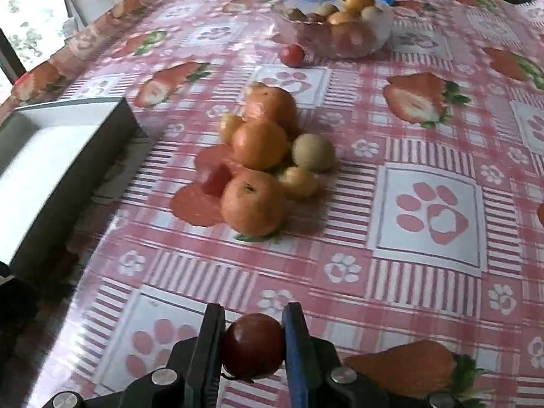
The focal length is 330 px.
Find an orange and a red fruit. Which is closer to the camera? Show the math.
Orange: pixel (252, 200), depth: about 17.5 cm
Red fruit: pixel (254, 340), depth: about 10.5 cm
Depths: 10.5 < 17.5
Closer: red fruit
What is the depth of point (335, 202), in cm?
19.7
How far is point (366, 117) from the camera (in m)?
0.23
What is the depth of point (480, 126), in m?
0.21
